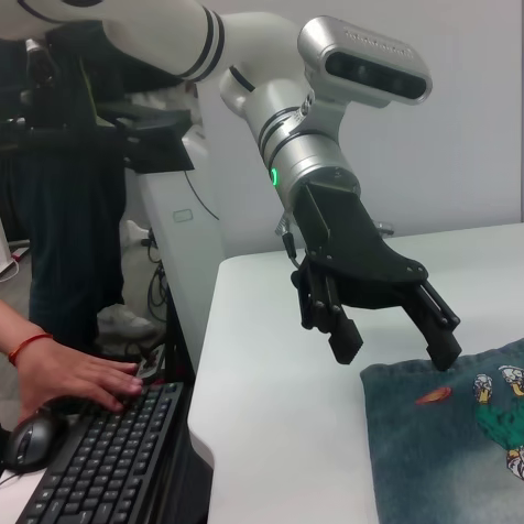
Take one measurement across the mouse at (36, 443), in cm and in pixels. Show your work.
True span ≈ 6.2 cm
Opposite edges: (13, 431), (56, 454)
Apparent span = √((56 - 13)² + (454 - 431)²) = 49 px
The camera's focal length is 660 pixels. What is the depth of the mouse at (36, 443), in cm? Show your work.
Depth = focal length · true span / apparent span = 660 · 6.2 / 49 = 83.5 cm
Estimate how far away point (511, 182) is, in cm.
82.5
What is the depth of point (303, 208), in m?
0.49
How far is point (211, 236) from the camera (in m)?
1.60
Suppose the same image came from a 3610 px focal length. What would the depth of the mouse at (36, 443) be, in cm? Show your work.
Depth = focal length · true span / apparent span = 3610 · 6.2 / 49 = 456.8 cm
